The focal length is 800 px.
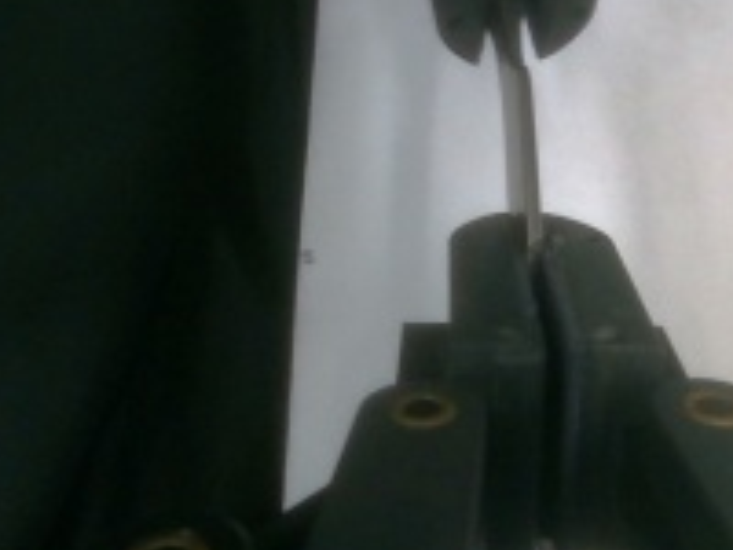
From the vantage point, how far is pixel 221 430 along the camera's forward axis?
0.653 feet

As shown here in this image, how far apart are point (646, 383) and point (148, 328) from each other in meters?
0.154

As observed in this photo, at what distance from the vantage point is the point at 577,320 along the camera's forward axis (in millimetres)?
78

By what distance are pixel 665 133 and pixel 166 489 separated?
0.472ft

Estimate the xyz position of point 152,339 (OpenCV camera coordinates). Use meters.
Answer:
(-0.052, 0.016, 0.206)

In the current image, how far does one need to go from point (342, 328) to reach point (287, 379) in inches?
0.60

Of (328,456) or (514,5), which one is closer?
(514,5)

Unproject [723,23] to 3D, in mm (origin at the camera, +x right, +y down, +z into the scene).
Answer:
(79, -55, 165)

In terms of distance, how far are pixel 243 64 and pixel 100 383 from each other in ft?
0.279

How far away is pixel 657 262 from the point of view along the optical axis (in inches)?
6.22

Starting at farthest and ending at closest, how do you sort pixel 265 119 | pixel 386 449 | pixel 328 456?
pixel 265 119 > pixel 328 456 > pixel 386 449

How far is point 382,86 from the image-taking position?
6.86 inches

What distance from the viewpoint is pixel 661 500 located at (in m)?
0.065

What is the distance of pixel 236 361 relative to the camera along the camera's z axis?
0.198 meters

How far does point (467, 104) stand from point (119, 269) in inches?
3.68

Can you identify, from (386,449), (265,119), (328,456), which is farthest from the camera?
(265,119)

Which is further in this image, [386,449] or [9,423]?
[9,423]

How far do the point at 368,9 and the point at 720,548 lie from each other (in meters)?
0.149

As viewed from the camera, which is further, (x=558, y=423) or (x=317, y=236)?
(x=317, y=236)

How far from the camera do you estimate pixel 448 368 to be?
0.077m

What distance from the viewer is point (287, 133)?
182 millimetres

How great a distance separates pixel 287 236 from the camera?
0.578 feet

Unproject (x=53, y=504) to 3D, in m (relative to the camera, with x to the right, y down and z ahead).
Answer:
(-0.073, 0.054, 0.200)
